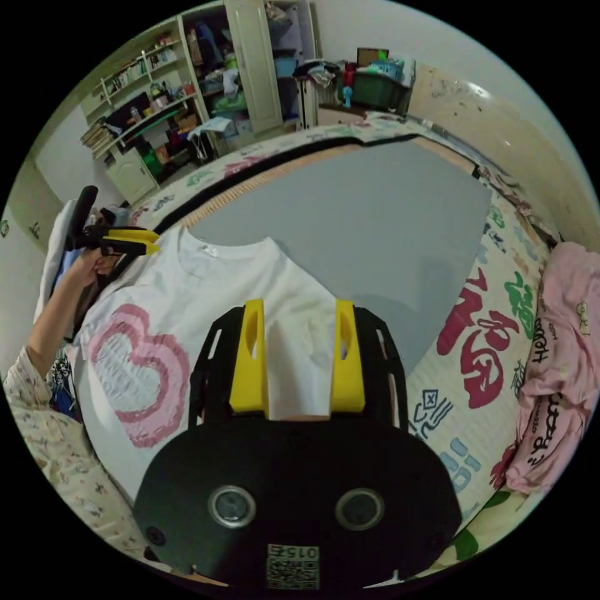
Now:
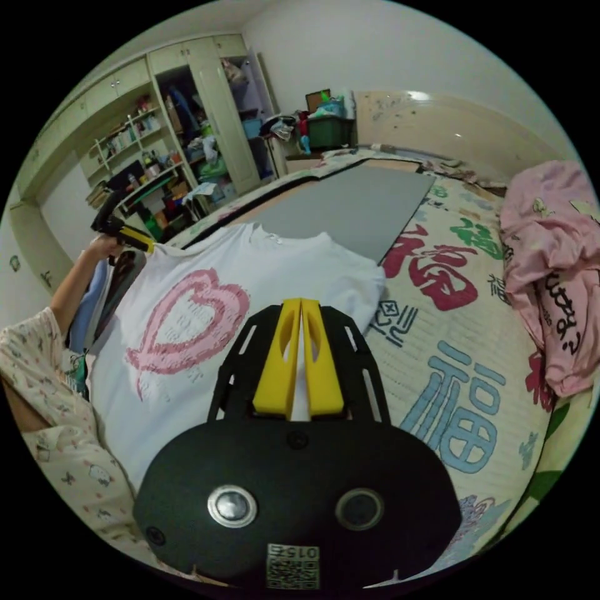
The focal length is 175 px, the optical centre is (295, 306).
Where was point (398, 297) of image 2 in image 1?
[441, 385]
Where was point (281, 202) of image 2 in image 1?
[316, 167]
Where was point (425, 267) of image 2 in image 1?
[478, 351]
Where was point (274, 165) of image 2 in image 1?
[303, 109]
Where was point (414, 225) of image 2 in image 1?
[477, 269]
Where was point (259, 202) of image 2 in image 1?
[284, 157]
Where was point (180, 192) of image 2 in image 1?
[188, 125]
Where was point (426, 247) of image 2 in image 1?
[482, 312]
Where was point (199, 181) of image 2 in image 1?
[211, 115]
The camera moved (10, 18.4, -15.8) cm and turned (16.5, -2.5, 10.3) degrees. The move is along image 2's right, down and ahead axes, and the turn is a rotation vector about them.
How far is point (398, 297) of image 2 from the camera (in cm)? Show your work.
In image 1: (441, 385)
Lens distortion: too large to triangulate
Depth ≈ 34.7 cm
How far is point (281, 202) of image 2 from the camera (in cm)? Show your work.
In image 1: (316, 167)
Lens distortion: too large to triangulate
Depth ≈ 83.3 cm
